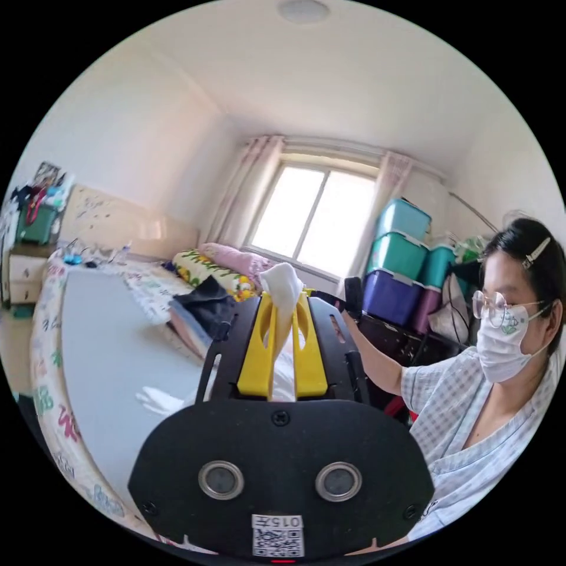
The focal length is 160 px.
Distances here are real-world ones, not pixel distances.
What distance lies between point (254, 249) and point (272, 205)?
69.8 cm

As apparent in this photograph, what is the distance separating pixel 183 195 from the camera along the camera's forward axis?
1.886 metres

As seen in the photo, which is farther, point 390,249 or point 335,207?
point 335,207

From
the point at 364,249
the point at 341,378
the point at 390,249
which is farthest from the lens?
the point at 364,249

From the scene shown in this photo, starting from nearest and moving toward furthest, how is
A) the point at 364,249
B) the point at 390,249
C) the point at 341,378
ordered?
the point at 341,378 → the point at 390,249 → the point at 364,249

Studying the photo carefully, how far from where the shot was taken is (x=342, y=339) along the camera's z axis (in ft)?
0.268

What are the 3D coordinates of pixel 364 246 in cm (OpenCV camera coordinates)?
(75.8, -39.4, 145.3)

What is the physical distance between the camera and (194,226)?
2.322 m

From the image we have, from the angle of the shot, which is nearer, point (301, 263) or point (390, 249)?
point (390, 249)

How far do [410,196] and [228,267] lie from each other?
2.067 m

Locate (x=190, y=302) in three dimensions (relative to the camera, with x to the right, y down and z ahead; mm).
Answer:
(-444, 70, 689)

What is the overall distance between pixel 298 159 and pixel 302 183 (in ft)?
1.535

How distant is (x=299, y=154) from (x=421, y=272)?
2.185 metres

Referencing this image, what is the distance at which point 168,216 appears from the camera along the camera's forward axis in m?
1.818

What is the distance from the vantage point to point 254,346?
7.8cm

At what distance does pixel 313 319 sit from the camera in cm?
9.5

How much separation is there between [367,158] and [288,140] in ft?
4.089

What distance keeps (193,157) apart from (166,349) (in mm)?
2544

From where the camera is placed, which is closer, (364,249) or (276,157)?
(364,249)

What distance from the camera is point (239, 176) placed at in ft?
6.776

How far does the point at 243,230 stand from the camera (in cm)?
215.0

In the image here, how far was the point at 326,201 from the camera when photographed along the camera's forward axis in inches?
74.69

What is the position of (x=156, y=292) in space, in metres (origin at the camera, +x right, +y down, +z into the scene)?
(-0.974, 0.033, 1.016)
